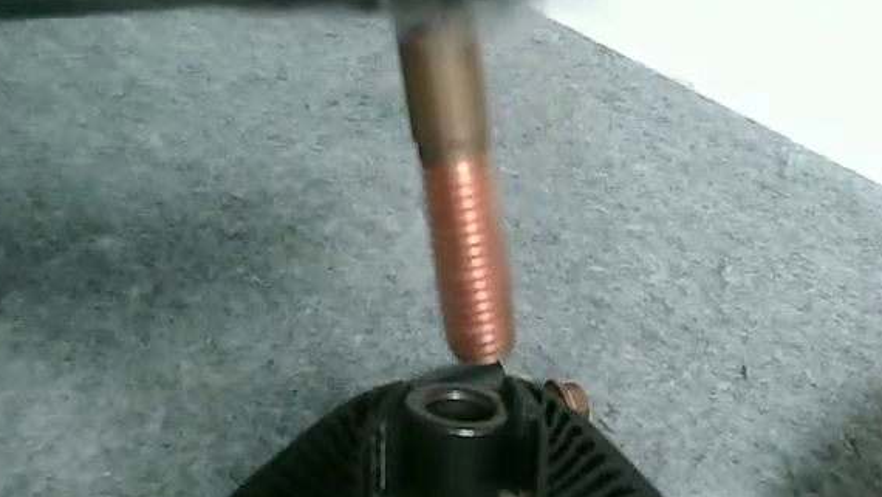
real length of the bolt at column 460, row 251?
approximately 48 mm
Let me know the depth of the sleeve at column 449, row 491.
approximately 106 mm
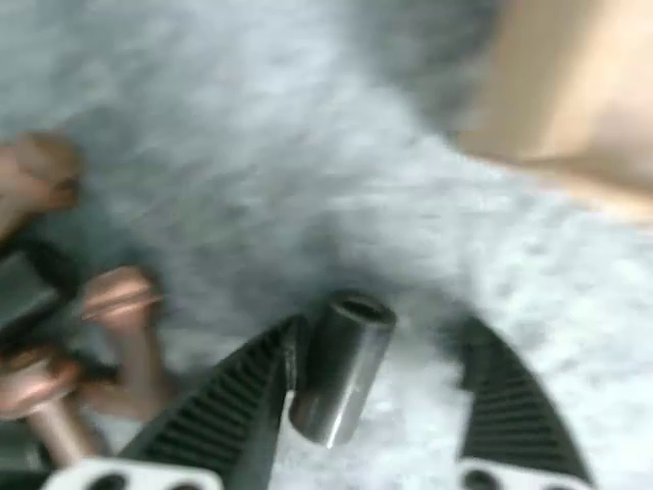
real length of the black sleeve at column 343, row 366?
approximately 38 mm
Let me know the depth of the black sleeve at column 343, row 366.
approximately 111 mm
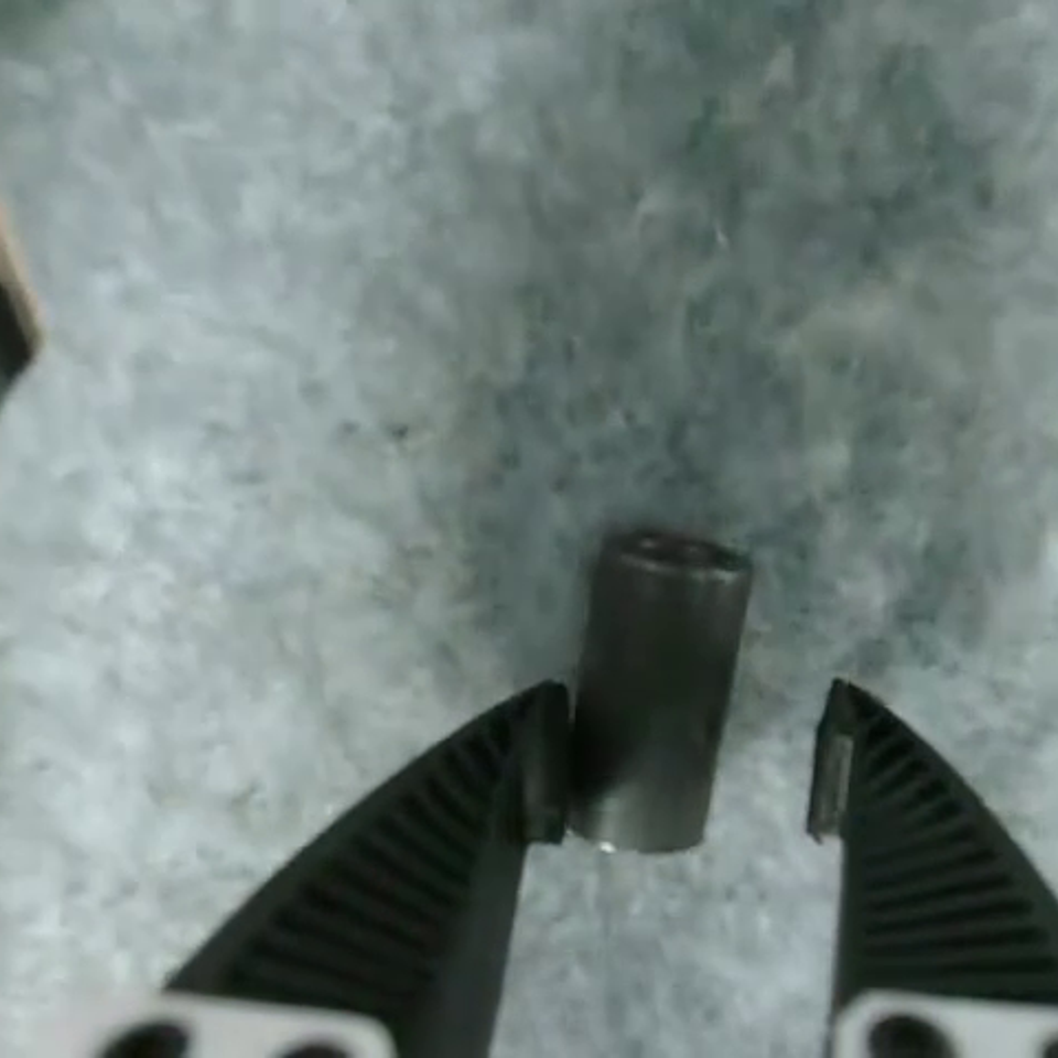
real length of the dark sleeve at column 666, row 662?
approximately 37 mm
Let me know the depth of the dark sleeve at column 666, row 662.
approximately 110 mm
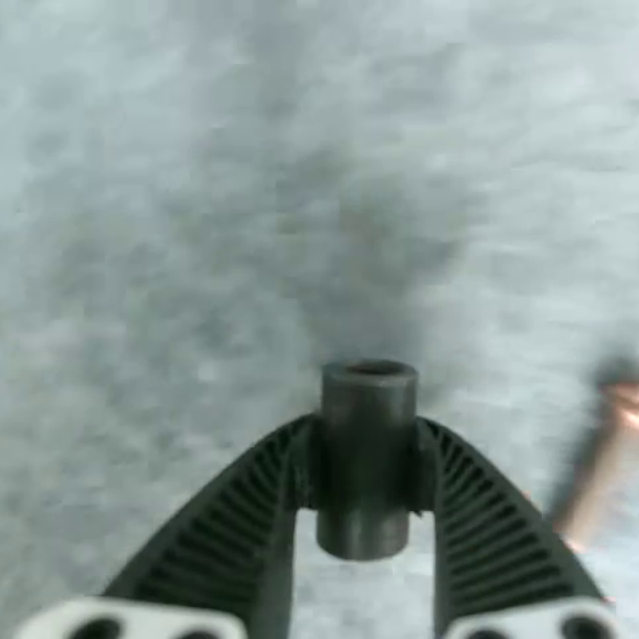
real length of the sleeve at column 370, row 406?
approximately 39 mm
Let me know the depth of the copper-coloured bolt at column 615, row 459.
approximately 162 mm
